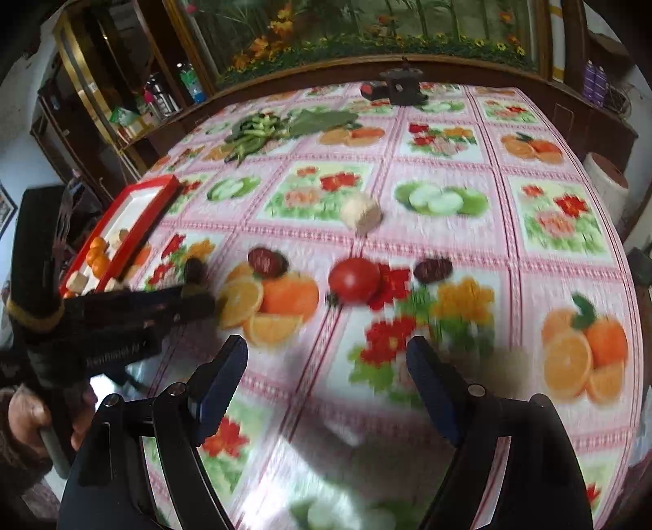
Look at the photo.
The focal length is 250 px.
Guess how far the dark red date seen at (433, 269) is from the lens. Answer: Roughly 15 cm
Depth reading at the beige chunk seen at (361, 215)? Answer: Roughly 18 cm
How far away does the spot at (510, 292) sit from the point where this was shot? Answer: Roughly 13 cm
In this image, is the spot at (512, 279) over 20 cm away from the camera? Answer: No
So how far away from us is the red tomato seen at (355, 280) in this picture? Answer: Roughly 15 cm
